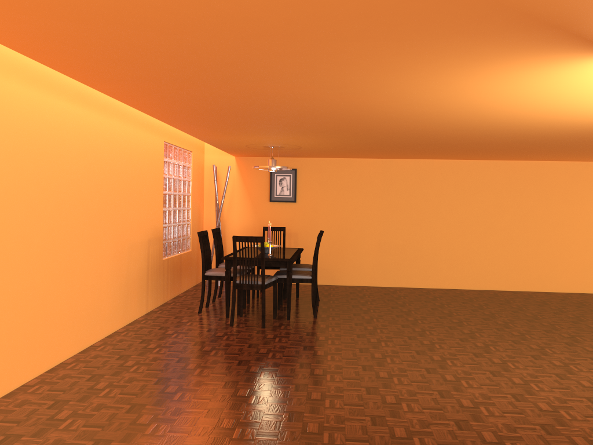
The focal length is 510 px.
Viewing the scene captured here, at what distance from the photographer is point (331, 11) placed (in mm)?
1664

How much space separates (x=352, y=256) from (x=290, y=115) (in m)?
3.59

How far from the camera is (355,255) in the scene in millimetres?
6921

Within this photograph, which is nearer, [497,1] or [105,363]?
[497,1]

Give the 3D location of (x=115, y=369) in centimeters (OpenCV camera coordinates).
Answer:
(-116, 95, 330)

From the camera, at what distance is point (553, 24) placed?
5.70 feet

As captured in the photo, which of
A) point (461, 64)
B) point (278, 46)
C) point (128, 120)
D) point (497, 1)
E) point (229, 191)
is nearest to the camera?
point (497, 1)

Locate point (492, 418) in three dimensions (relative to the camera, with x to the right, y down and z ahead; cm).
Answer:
(101, 101, 266)

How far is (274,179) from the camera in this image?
22.8ft

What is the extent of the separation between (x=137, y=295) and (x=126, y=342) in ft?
2.80

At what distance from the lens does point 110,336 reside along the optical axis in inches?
162

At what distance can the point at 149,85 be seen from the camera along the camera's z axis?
2786 mm

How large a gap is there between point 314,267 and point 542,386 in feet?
7.53

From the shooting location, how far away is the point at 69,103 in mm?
3448

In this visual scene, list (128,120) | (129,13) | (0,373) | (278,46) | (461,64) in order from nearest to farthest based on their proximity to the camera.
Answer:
(129,13), (278,46), (461,64), (0,373), (128,120)

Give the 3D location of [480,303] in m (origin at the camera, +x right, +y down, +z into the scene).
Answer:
(2.09, 0.92, 5.82)

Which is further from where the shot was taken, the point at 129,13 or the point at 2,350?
the point at 2,350

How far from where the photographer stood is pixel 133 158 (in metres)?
4.56

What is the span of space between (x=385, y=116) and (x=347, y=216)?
3.36 m

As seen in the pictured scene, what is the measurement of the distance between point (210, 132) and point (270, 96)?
5.63ft

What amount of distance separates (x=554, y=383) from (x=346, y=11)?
106 inches

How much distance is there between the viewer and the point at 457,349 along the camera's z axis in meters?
3.94
